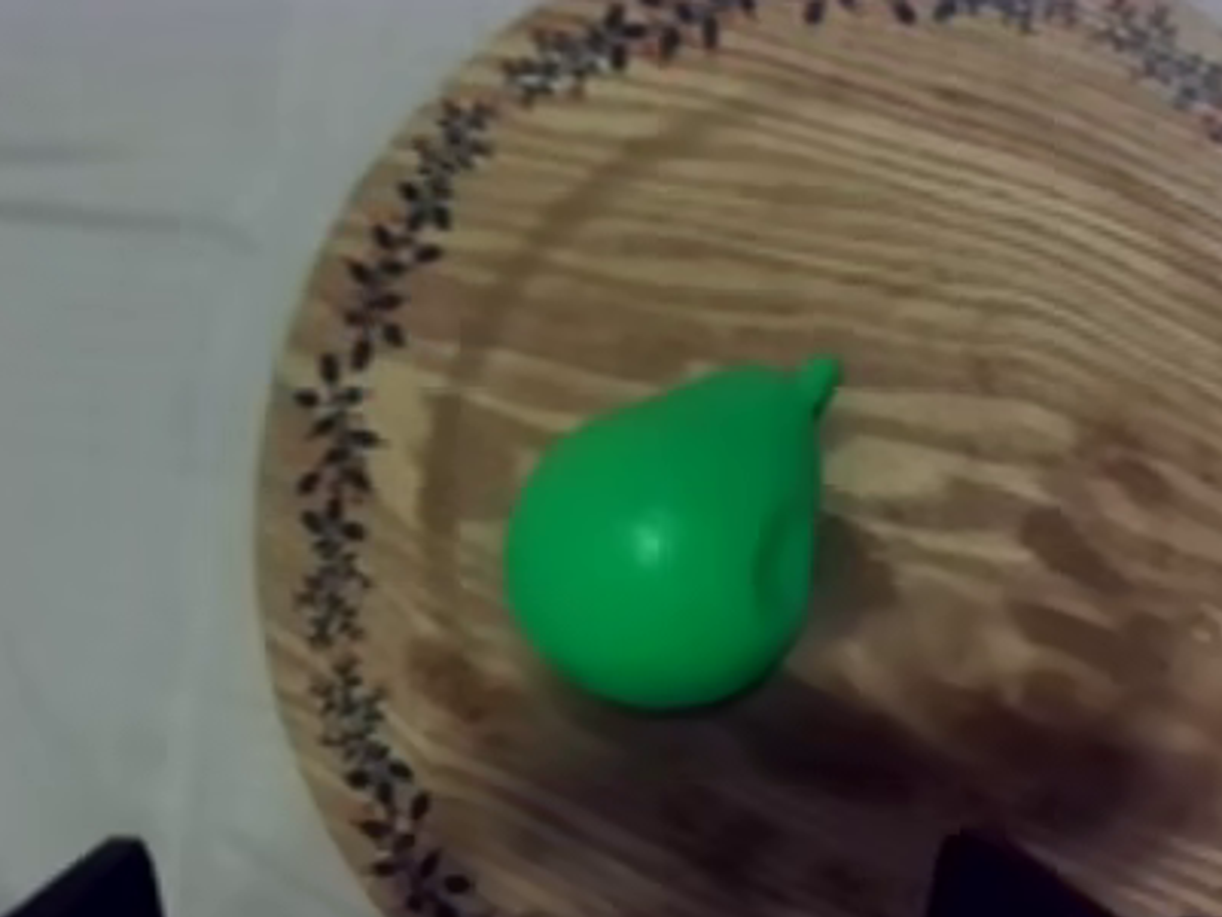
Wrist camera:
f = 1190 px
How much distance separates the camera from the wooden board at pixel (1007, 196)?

0.277 m

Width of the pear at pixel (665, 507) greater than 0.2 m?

Nope

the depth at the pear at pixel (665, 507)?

0.257 m

